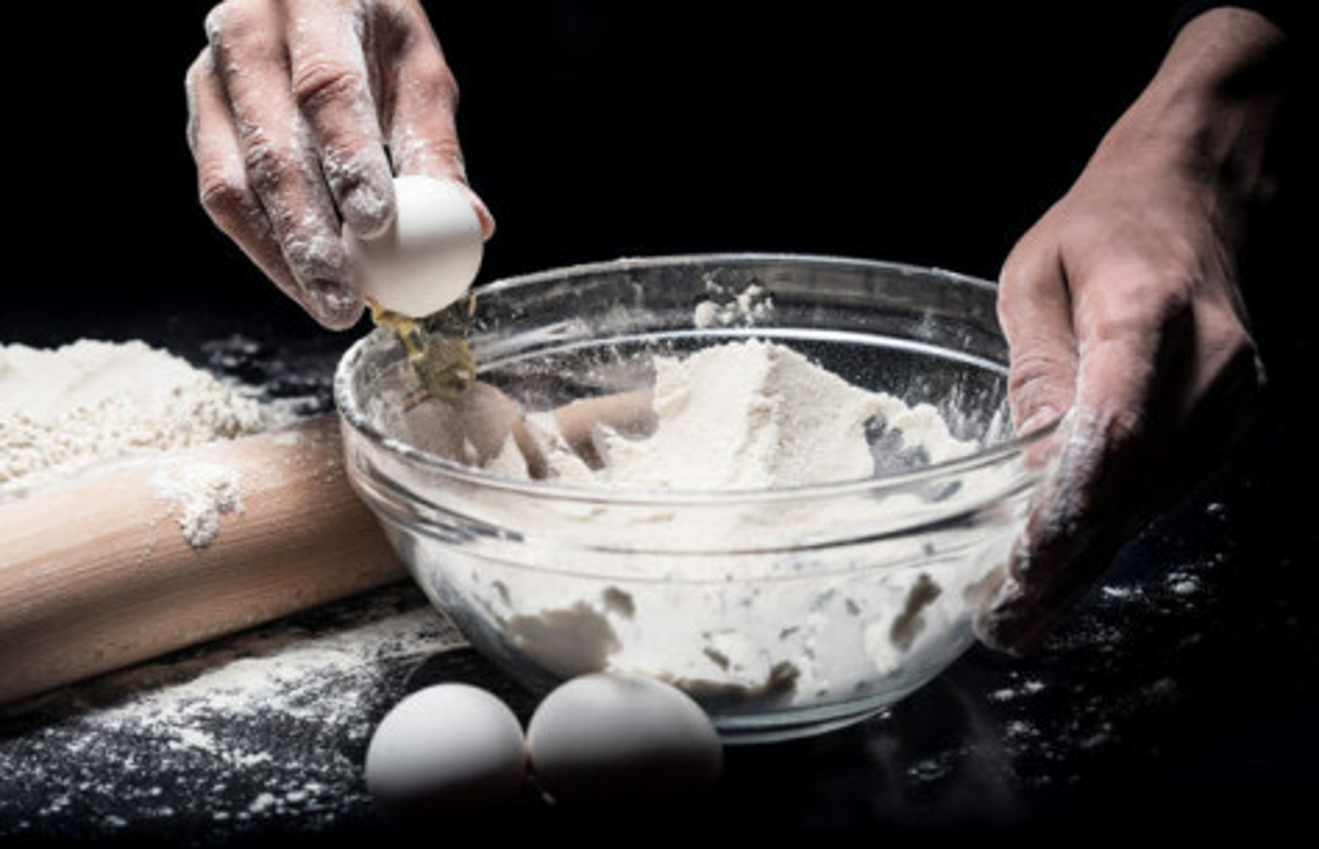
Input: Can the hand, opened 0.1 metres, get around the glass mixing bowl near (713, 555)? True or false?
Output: false
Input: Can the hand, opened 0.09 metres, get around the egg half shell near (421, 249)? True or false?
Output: true
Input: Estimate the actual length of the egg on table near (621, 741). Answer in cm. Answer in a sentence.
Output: End to end, the egg on table near (621, 741) spans about 5.4 centimetres.
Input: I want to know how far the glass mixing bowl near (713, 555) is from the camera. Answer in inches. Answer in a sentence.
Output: The glass mixing bowl near (713, 555) is at a depth of 29.8 inches.
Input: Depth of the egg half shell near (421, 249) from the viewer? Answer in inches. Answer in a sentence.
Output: The distance between the lens and the egg half shell near (421, 249) is 32.7 inches.
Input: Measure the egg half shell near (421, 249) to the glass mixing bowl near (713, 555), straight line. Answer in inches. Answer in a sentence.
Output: The segment joining the egg half shell near (421, 249) and the glass mixing bowl near (713, 555) has a length of 5.8 inches.
